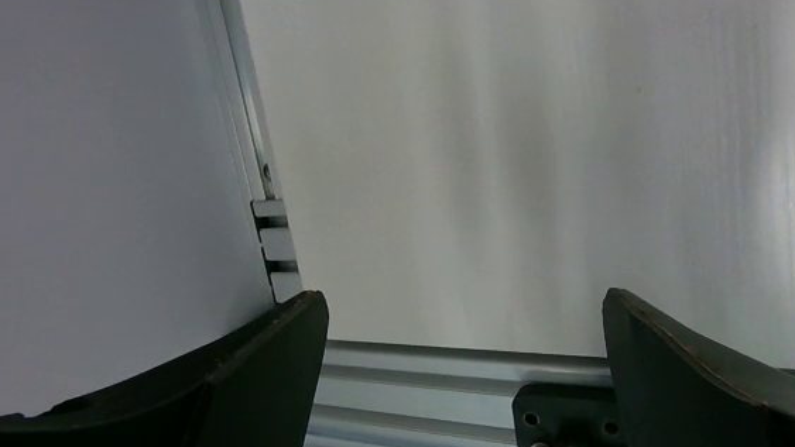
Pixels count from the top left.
remaining end effector advance to the aluminium rail @ (425,372)? Reply in plain English.
I'd say 0.059 m.
How far must I translate sideways so my jaws align with the aluminium rail @ (425,372)? Reply in plain English.
Probably 0.021 m left.
